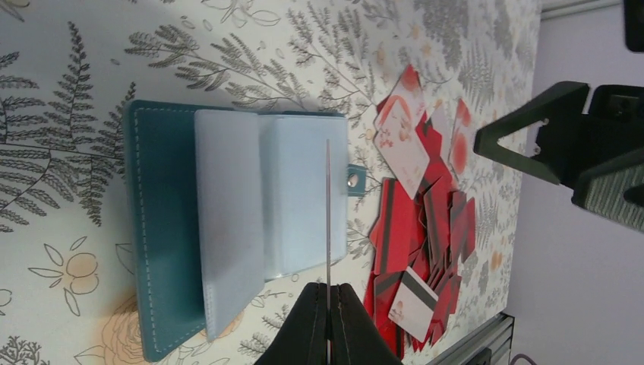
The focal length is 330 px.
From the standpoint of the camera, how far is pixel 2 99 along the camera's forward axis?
112 mm

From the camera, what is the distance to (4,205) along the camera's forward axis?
0.114 metres

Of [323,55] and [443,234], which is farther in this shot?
[443,234]

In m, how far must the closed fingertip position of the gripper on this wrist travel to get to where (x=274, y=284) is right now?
0.124

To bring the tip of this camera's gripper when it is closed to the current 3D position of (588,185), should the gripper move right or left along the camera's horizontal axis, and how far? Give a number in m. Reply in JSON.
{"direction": "right", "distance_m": 0.105}

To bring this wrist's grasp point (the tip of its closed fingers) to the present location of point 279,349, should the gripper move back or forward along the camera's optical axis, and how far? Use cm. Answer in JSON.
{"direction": "back", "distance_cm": 3.6}

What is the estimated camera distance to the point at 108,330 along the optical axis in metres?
0.141

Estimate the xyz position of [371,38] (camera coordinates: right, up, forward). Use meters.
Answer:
(0.039, 0.116, 0.266)

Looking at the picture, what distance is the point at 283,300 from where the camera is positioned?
0.218 meters

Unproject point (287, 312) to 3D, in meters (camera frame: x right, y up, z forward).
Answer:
(-0.024, -0.088, 0.221)

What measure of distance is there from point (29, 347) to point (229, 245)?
81 mm

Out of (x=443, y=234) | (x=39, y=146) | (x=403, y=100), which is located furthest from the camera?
(x=443, y=234)

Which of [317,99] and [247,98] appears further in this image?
[317,99]

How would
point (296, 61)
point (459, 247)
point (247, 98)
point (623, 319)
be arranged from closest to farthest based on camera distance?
point (247, 98)
point (296, 61)
point (459, 247)
point (623, 319)

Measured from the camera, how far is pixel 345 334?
0.211ft

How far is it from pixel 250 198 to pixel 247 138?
29 millimetres

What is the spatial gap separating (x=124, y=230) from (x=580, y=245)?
0.851 meters

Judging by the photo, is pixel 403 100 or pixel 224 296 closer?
pixel 224 296

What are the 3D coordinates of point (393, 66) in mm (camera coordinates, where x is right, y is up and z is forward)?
(62, 103, 293)

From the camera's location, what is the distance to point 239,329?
193 mm

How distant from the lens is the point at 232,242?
0.472 ft

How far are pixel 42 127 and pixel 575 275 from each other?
2.928 ft

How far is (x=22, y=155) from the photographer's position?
0.116 m

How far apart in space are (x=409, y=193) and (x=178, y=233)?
23.7 centimetres

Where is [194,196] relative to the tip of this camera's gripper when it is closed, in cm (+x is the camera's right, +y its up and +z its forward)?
(-5.5, 2.8, 4.2)

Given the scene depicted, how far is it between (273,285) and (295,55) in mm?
147

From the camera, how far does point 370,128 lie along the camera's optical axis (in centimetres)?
27.6
